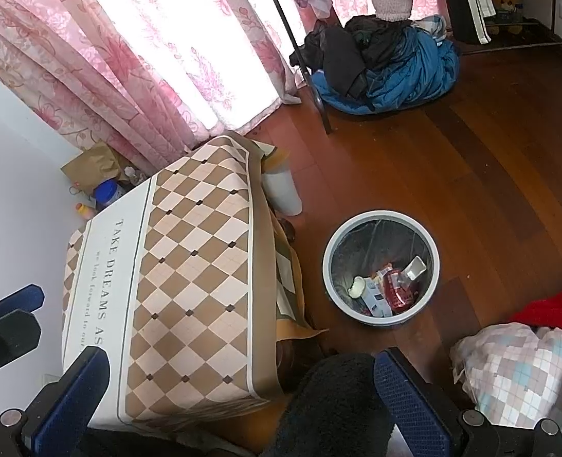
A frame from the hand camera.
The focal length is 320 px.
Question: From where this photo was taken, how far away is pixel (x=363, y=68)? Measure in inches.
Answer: 37.8in

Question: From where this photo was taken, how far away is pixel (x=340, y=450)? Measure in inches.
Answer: 11.9in

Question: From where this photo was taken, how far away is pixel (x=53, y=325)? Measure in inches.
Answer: 35.9in

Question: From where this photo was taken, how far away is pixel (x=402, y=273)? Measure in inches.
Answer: 26.3in

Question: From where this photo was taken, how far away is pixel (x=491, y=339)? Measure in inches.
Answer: 15.1in

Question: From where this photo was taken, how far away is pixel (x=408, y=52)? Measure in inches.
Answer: 36.8in

